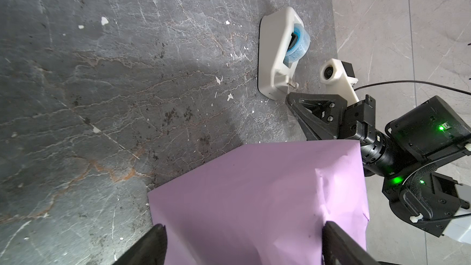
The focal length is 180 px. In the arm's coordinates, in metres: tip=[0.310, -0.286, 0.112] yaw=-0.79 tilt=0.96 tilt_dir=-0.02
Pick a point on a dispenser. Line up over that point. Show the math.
Dispenser: pixel (277, 56)
Going straight down, the gripper lands at: (242, 236)
Error right in the image ≈ 0.134 m
Error up in the image ≈ 0.171 m
Image right, in the arm's axes = (cos(yaw), sin(yaw)) = (cos(-0.79), sin(-0.79)) = (0.704, -0.710)
Image up, in the arm's axes = (-sin(yaw), cos(yaw)) = (0.710, 0.704)
Move = error right × image right + error up × image up = 0.134 × (0.704, -0.710) + 0.171 × (0.710, 0.704) = (0.216, 0.025) m
New position = tip + move = (0.310, -0.286) + (0.216, 0.025) = (0.526, -0.261) m
Length of the move = √(0.216² + 0.025²) = 0.217 m
Lined up already (within 0.02 m)? 0.217 ≥ 0.02, so no
